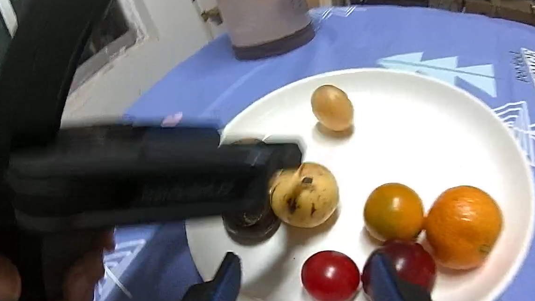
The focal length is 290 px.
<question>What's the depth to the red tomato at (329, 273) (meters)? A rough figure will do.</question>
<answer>0.15 meters.</answer>
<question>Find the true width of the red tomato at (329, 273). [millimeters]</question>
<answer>Roughly 34 millimeters.</answer>
